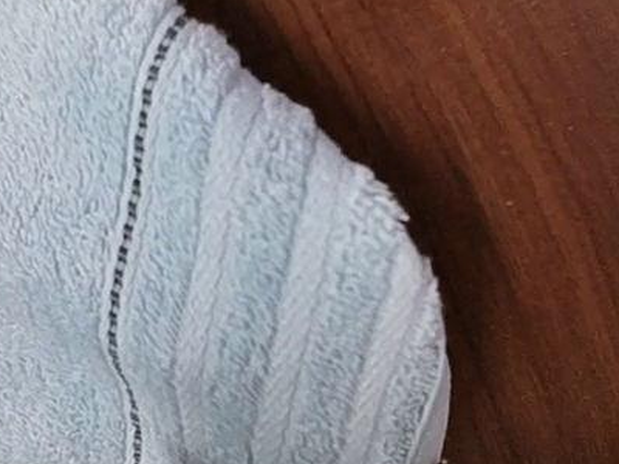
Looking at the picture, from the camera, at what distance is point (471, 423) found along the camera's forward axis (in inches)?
4.33

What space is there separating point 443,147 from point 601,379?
68 mm

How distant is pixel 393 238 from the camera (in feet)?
0.287

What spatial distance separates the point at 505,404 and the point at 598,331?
0.028 metres

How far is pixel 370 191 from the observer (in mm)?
88

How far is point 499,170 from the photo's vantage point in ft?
0.351

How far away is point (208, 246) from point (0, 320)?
2.12 inches

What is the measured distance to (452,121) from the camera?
4.19 inches

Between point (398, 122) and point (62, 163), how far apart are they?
0.070m

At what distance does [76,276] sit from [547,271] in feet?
0.330

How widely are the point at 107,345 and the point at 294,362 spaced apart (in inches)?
1.56

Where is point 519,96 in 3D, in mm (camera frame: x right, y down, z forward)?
(46, -29, 106)

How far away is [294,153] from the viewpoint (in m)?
0.090

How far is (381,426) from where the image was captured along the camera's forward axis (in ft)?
0.296

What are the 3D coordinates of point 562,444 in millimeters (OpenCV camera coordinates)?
(62, 51, 110)

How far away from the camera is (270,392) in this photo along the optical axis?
9.4 cm

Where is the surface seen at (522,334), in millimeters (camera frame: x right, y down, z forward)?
(47, 23, 109)

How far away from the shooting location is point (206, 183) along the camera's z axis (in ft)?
0.308
